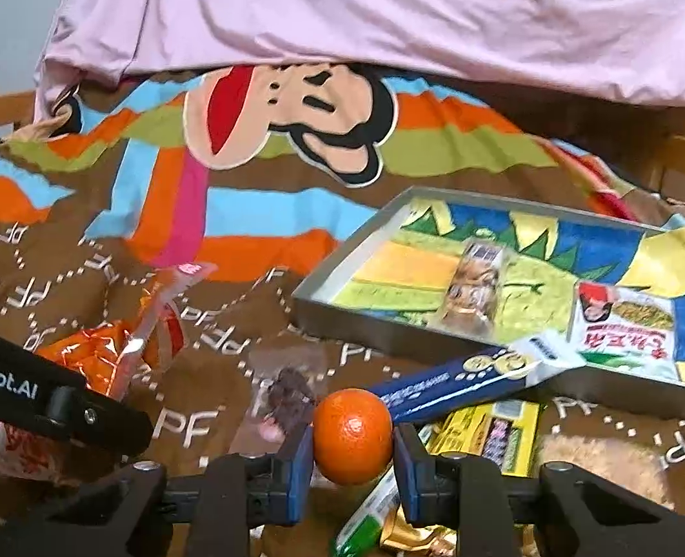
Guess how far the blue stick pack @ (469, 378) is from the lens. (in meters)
0.258 m.
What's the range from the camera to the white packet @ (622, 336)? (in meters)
0.323 m.
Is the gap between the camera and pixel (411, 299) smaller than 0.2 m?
No.
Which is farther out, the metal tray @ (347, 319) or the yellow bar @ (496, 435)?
The metal tray.
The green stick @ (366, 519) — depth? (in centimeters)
19.7 cm.
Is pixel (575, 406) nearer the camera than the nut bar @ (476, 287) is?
Yes.
